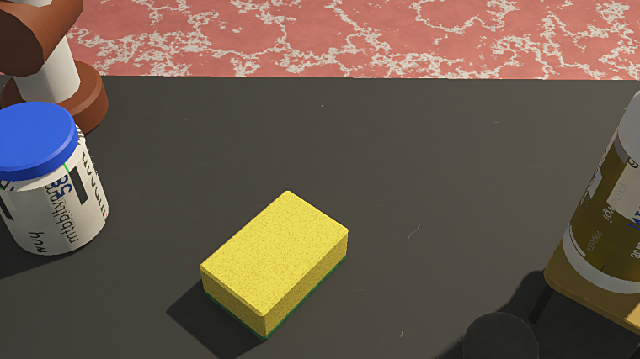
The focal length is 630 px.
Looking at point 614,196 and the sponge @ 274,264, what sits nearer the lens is point 614,196.
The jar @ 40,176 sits forty-five centimetres from the camera.
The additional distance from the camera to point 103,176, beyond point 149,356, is twelve centimetres.
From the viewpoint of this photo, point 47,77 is fifty-six centimetres away.
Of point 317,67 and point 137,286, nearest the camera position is point 137,286.
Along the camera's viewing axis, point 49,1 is fifty-two centimetres out.
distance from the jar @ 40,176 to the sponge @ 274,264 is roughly eighteen centimetres
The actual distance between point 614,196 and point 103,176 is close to forty-two centimetres.
